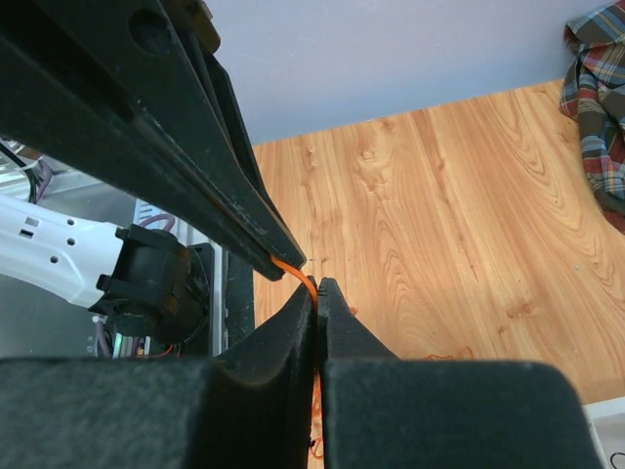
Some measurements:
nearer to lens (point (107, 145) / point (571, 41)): point (107, 145)
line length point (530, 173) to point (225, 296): 16.0 inches
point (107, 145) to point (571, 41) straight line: 26.2 inches
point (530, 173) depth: 19.9 inches
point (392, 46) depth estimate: 22.2 inches
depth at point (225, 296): 20.2 inches
